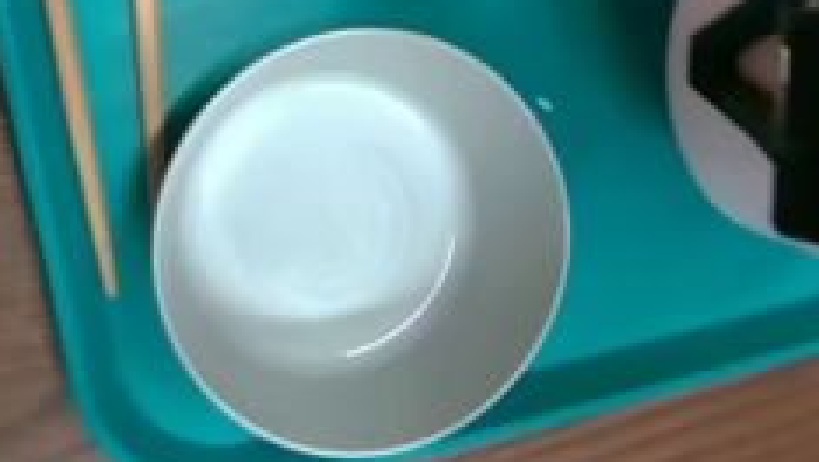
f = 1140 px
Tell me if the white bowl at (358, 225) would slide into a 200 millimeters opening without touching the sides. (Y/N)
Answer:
Y
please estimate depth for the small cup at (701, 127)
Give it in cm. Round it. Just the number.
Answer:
31
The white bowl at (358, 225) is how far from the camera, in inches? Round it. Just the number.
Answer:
14
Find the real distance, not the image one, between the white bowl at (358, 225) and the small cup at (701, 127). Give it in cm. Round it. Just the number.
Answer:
11
